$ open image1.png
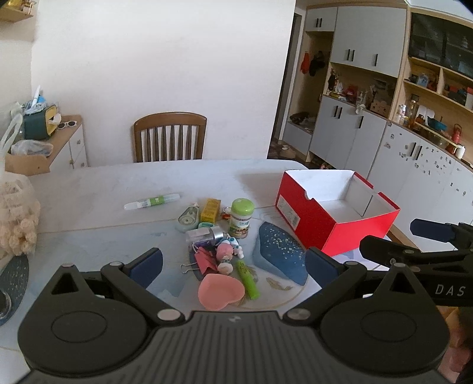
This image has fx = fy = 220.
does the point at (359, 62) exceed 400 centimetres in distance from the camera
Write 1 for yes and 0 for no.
0
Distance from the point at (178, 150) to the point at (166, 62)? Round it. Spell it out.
fifty-seven centimetres
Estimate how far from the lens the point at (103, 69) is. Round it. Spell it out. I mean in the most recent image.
ninety-two centimetres
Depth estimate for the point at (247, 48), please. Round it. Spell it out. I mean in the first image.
one hundred sixteen centimetres
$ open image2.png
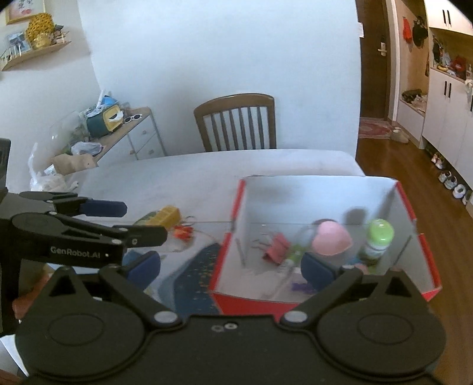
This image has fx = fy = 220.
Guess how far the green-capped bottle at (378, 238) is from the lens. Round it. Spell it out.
twenty-six centimetres
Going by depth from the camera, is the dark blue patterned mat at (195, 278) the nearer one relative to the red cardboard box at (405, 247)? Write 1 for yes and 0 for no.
0
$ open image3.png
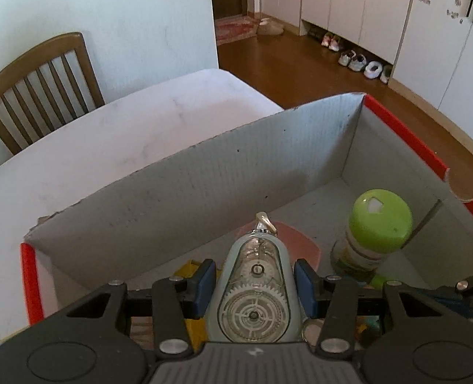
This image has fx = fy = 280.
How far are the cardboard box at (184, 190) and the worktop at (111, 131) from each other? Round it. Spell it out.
twenty-four centimetres
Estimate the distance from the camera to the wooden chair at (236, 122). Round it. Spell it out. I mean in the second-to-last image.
one hundred twenty-five centimetres
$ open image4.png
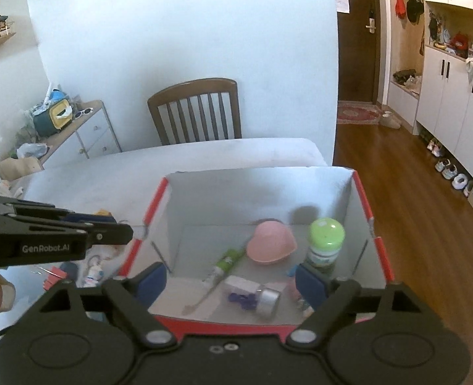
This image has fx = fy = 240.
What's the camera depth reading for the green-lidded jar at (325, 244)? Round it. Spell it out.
twenty-six centimetres
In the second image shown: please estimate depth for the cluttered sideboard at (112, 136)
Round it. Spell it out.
one hundred three centimetres
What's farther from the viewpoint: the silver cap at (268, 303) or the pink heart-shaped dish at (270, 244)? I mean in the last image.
the pink heart-shaped dish
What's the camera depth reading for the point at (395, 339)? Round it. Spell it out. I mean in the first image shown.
four centimetres
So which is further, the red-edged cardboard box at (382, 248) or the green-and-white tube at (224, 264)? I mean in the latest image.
the green-and-white tube
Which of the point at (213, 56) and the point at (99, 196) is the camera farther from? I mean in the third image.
the point at (213, 56)
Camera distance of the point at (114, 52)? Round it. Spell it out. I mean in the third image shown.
eighty-nine centimetres
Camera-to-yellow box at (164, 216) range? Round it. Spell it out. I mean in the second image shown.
forty-five centimetres
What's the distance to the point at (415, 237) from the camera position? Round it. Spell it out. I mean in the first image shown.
one hundred fifty-five centimetres
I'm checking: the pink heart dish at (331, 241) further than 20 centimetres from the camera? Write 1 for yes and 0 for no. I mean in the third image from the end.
1
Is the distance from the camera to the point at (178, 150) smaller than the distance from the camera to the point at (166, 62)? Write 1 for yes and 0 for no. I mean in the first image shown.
0
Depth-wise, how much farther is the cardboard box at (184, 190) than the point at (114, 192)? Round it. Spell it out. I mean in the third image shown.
three centimetres
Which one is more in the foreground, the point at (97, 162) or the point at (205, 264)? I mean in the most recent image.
the point at (205, 264)
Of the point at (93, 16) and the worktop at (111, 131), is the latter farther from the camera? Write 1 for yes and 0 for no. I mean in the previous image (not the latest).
0
